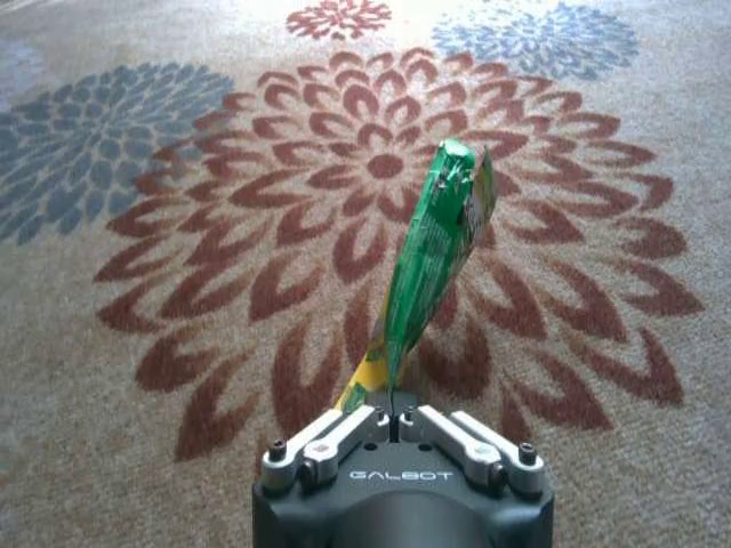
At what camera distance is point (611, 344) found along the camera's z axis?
260mm

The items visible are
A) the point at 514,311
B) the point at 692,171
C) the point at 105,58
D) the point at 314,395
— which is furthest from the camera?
the point at 105,58

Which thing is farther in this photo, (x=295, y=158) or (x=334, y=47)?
(x=334, y=47)

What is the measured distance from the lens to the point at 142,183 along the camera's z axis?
0.417 meters

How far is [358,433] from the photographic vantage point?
0.461 ft

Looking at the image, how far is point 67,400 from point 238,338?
0.386 ft

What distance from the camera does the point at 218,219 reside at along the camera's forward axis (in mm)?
369

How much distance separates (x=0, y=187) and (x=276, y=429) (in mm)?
438

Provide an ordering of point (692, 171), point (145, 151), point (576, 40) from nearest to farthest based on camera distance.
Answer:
point (692, 171)
point (145, 151)
point (576, 40)

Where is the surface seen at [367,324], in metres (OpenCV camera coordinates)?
(-0.002, 0.027, 0.283)

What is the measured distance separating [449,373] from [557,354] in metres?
0.077

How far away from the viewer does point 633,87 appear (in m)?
0.485

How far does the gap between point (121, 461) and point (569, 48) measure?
26.76 inches

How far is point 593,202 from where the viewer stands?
35.2cm

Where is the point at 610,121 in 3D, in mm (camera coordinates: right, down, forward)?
(286, -139, 437)

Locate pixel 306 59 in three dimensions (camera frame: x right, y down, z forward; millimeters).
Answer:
(-103, -268, 607)

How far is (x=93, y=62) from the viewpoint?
660 millimetres

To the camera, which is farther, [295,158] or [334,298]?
[295,158]

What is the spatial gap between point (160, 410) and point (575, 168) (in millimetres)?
411

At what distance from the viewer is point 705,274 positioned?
0.955 ft

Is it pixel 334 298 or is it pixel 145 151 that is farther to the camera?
pixel 145 151

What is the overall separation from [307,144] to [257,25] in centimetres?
40.6

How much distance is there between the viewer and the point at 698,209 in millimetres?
336
